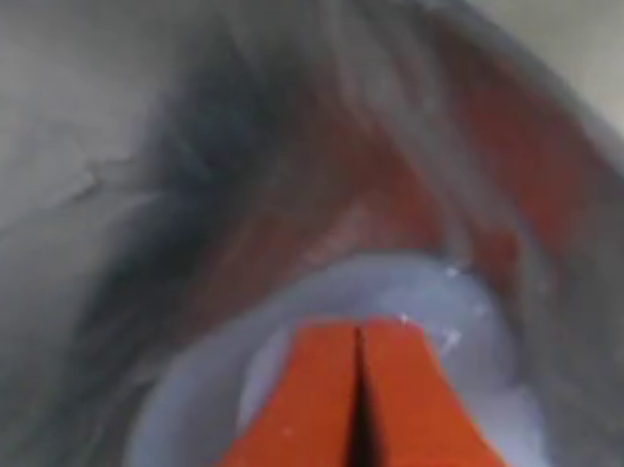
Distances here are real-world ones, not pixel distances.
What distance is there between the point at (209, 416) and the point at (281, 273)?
Approximately 0.020 m
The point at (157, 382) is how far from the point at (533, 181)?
Approximately 0.053 m
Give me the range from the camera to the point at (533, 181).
Approximately 0.120 m
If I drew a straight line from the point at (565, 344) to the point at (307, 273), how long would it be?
Approximately 0.035 m
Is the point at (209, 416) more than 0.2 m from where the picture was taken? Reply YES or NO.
NO
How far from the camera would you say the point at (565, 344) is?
Approximately 0.129 m
